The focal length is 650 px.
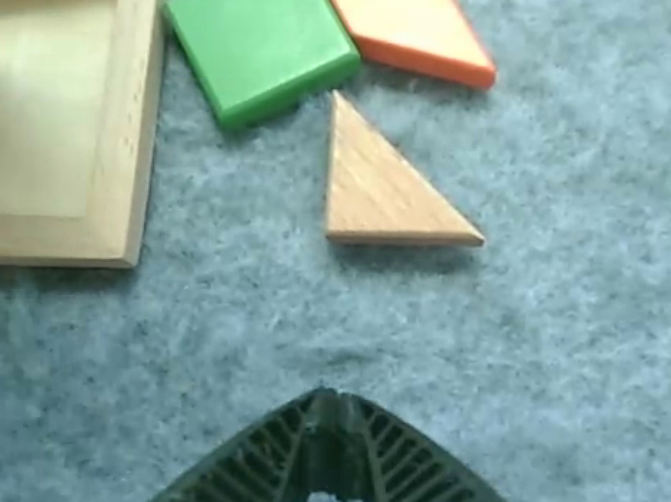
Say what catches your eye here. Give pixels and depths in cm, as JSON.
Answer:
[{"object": "carpet", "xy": [621, 299], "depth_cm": 14.4}]

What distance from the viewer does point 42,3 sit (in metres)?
0.171

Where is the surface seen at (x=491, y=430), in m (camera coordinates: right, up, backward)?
(0.034, -0.039, -0.139)

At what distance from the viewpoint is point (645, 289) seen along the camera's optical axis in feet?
0.473

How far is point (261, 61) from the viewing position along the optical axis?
15.6 centimetres

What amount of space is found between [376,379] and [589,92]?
8.7cm

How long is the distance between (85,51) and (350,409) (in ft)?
0.365

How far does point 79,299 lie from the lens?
0.503 ft

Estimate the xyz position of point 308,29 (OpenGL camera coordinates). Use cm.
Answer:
(-0.6, 5.2, -15.7)

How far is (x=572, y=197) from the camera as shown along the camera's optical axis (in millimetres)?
151

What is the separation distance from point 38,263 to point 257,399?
0.191ft

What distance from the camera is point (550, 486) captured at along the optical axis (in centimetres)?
13.5

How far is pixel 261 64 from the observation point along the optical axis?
0.510 ft

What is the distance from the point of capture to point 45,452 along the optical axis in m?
0.145
